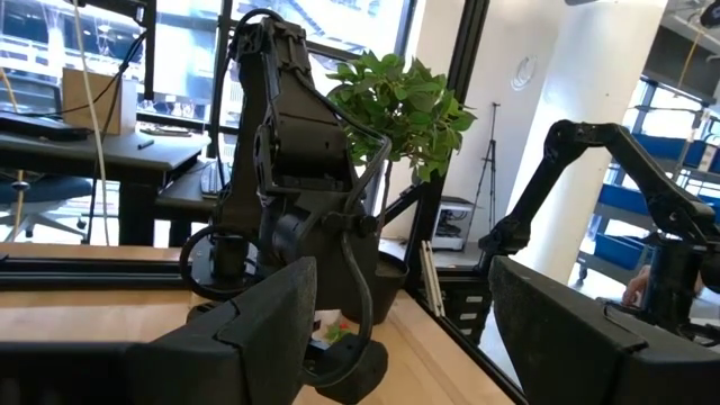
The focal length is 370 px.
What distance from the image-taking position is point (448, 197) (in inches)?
132.38

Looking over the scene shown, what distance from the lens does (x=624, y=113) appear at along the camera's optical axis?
2660 millimetres

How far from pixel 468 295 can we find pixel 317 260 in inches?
25.29

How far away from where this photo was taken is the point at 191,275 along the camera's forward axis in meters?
0.60

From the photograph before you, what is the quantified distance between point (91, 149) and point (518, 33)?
3263 mm

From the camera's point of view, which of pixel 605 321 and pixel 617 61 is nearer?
pixel 605 321

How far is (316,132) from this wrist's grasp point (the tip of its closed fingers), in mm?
231

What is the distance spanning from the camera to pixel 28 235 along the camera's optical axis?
2.13 m

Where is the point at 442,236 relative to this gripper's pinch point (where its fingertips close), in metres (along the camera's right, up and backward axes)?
(0.727, -0.266, -3.275)

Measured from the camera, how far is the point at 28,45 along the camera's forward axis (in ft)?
8.10

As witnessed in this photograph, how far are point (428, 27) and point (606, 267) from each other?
2563 mm

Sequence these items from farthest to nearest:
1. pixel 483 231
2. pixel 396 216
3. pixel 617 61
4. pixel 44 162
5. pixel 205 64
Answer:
pixel 483 231 > pixel 205 64 > pixel 617 61 > pixel 44 162 > pixel 396 216

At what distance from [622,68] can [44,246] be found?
3.22 meters

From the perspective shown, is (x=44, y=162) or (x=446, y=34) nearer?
(x=44, y=162)

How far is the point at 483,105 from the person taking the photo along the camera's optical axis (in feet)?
10.53

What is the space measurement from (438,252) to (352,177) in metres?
3.17

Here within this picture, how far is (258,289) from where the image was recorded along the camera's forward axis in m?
0.08

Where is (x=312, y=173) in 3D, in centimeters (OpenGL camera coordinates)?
(-4.4, 2.8, -31.5)

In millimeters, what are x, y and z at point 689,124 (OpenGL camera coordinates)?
(2633, 661, -2909)

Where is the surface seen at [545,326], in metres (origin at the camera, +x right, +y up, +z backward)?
(0.037, -0.024, -0.073)

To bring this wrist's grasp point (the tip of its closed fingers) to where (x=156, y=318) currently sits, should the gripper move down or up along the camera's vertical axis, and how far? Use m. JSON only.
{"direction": "down", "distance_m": 0.140}

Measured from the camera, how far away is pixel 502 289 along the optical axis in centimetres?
9.2

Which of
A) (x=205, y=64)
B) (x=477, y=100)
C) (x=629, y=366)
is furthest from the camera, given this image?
(x=477, y=100)

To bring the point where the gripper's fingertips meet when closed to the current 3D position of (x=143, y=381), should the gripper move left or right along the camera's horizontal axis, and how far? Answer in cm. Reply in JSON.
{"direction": "left", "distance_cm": 3.3}

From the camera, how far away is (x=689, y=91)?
11.946 ft

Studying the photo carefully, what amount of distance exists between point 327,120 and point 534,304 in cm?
28.9

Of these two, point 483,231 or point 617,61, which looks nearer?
point 617,61
